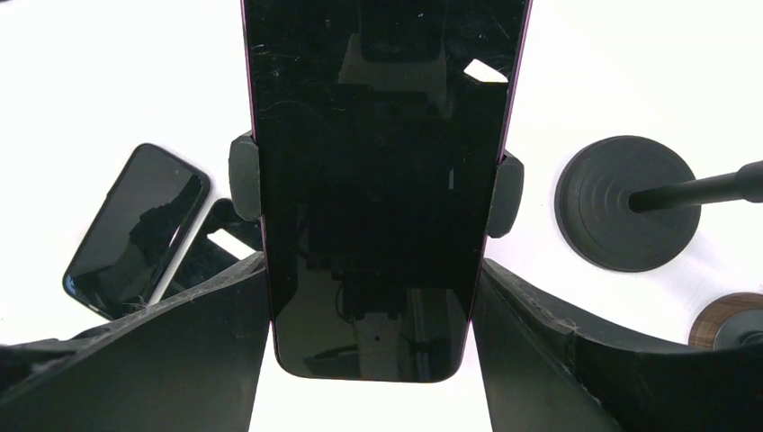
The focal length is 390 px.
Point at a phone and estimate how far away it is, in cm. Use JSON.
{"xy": [149, 211], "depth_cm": 33.6}
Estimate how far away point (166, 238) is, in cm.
33.5
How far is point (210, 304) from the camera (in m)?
0.088
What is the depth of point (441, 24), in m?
0.092
